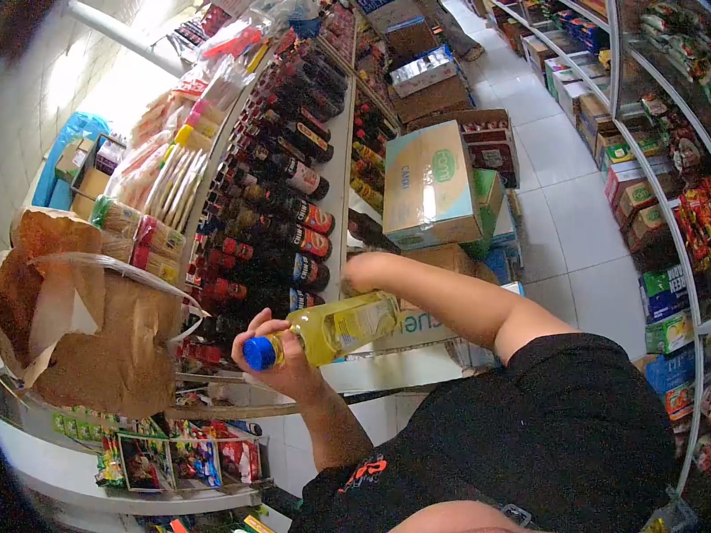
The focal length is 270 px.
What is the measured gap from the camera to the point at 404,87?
115.9 cm

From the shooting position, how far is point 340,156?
834mm

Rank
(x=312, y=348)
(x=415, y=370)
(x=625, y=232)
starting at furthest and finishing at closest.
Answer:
(x=625, y=232), (x=415, y=370), (x=312, y=348)

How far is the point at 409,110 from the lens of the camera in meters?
1.23

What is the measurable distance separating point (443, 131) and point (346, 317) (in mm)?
665

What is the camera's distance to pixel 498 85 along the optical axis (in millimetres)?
1551

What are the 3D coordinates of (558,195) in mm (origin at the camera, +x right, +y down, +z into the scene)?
(1110, -379, 1158)

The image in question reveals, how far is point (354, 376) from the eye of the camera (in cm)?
47.1

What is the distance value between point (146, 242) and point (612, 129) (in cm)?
164.1

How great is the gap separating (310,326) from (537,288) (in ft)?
4.50

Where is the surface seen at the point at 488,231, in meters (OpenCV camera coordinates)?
(0.398, -0.102, 0.747)

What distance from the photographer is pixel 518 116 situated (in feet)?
4.49

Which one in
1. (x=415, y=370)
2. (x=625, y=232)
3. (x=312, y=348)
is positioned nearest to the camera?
(x=312, y=348)

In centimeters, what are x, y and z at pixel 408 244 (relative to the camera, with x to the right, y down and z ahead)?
(14.5, -6.1, 74.2)

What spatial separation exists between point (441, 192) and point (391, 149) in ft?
0.85

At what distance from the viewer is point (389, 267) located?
41.3 cm

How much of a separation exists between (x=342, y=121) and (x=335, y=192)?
323 mm

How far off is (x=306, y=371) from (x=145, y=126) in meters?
0.77

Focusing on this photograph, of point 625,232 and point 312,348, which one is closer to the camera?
point 312,348

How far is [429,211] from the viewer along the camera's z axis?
666 millimetres

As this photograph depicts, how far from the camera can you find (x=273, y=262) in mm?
604
